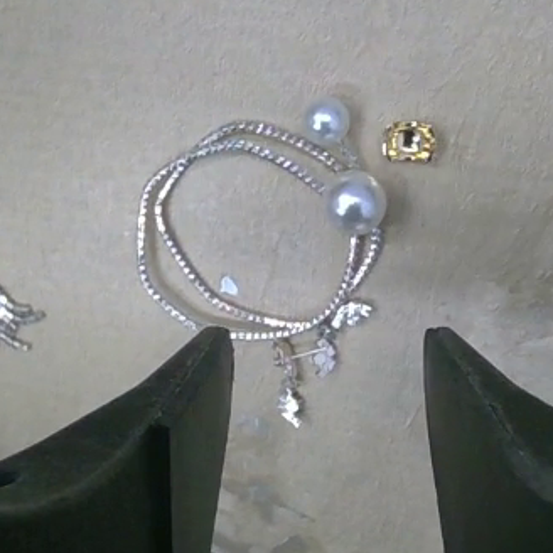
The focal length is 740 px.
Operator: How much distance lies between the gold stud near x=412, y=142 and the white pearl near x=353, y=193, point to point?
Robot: 19 mm
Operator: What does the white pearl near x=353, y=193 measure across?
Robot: 15 mm
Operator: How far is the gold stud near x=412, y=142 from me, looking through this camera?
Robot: 175 mm
